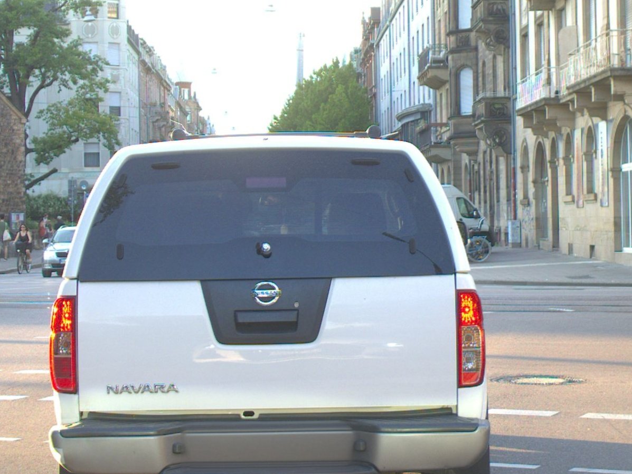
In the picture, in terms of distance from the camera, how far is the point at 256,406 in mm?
6924

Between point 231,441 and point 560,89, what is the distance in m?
45.5

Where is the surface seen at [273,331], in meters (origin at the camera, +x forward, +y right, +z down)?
(6.91, -0.16, 0.36)

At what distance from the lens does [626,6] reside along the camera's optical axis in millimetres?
46382

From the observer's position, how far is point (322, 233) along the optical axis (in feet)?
27.7

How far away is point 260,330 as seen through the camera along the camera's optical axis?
689 centimetres

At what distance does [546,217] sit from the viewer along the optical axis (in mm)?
61546

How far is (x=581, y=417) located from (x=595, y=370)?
3.01 metres

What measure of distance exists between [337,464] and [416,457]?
0.31 metres

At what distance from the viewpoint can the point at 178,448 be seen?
6.90 meters

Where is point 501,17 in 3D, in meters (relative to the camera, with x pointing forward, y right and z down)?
(65.18, 6.68, -7.87)

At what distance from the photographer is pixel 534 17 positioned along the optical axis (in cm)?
6401

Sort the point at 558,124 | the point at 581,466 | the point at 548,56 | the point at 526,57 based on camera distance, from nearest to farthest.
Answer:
the point at 581,466, the point at 558,124, the point at 548,56, the point at 526,57

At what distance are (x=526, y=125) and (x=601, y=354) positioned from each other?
49.2 m

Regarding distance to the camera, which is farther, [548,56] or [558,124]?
[548,56]

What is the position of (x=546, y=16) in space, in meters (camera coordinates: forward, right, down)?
(60.69, 7.74, -7.36)

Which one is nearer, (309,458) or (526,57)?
(309,458)

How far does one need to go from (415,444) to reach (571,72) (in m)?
45.4

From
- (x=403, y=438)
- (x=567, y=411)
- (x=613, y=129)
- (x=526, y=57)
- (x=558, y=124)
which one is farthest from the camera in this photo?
(x=526, y=57)

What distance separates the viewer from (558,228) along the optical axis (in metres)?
60.1

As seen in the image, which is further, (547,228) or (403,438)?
(547,228)

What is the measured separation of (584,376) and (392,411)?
8.16 m

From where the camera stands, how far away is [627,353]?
16.6m
